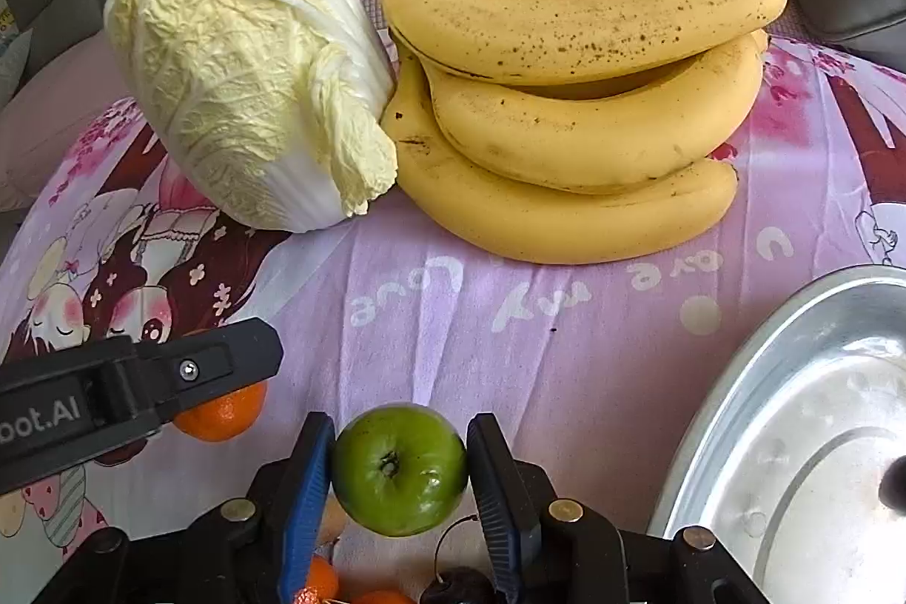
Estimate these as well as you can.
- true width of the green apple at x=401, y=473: 3.4 centimetres.
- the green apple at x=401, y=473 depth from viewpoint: 10.3 centimetres.
